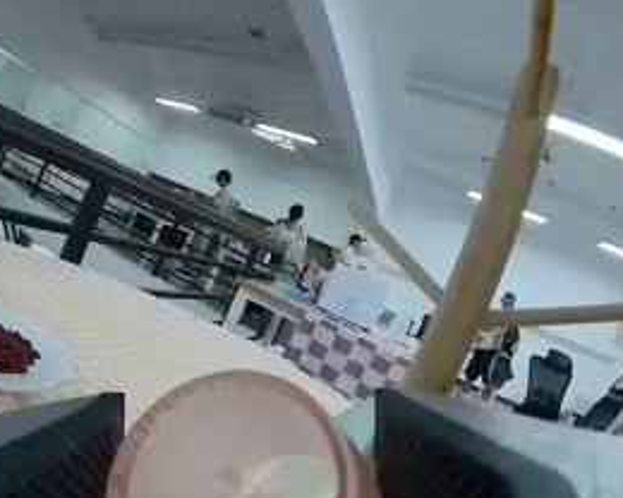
<question>distance camera the spot at (200,152)
Answer in metres.</question>
<answer>6.35</answer>
<question>What's the camera's distance to the spot at (537,209)? Answer in metres.</question>
<answer>6.12</answer>
<question>Is the spot at (511,61) at less than 2.1 m from the camera?</question>
<answer>no</answer>
<question>how far away is the spot at (132,73) from the camera in this shot
Answer in metres.</question>
<answer>5.80</answer>
